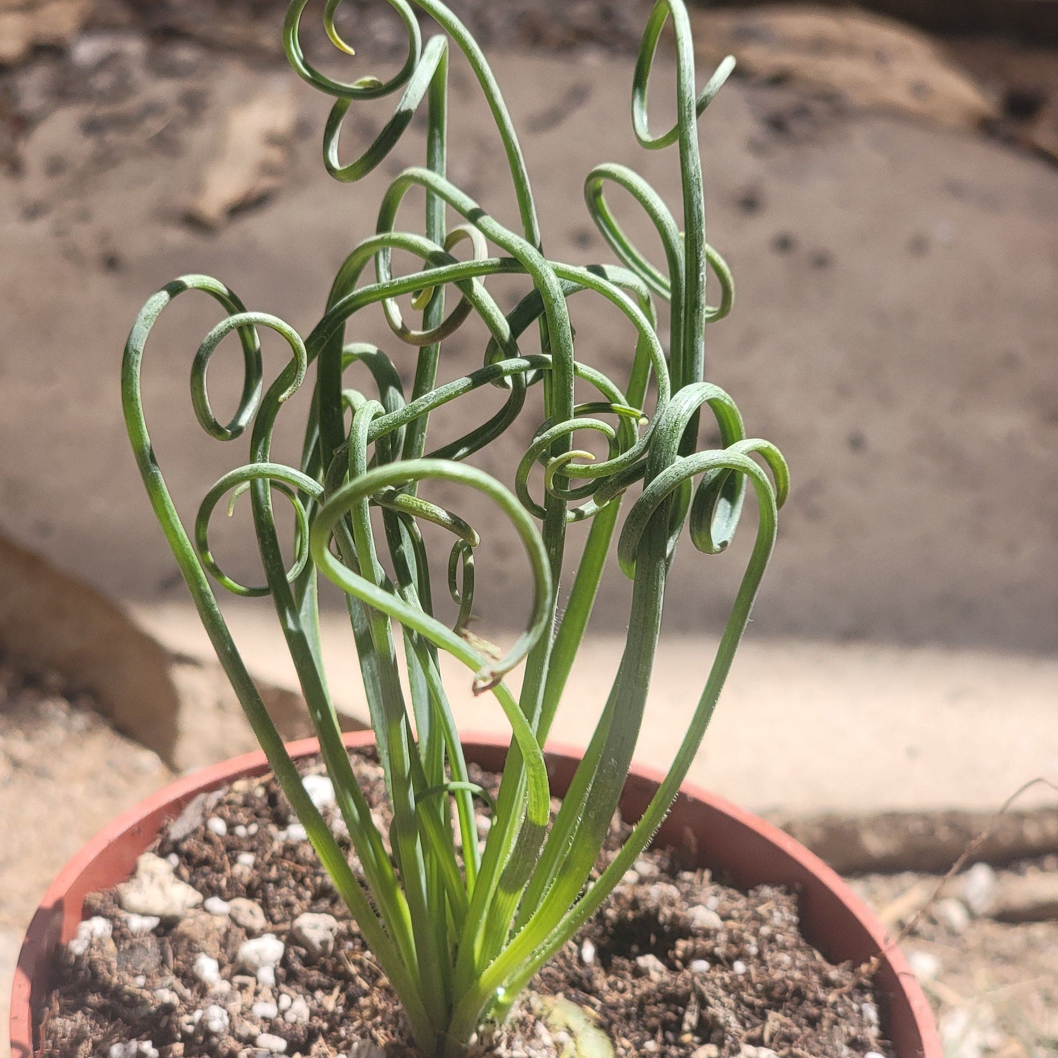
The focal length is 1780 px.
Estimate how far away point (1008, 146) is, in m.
0.47
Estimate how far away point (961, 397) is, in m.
0.40
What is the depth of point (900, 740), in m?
0.34
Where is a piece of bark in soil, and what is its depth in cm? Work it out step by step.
Location: (248, 154)
Edges: (207, 227), (288, 82)
Size in pixels = √((288 - 207)² + (227 - 82)²) = 166 px
Actual size ≈ 4.0 cm
Depth = focal length × actual size / size in pixels = 1780 × 4.0 / 166 = 42.9 cm
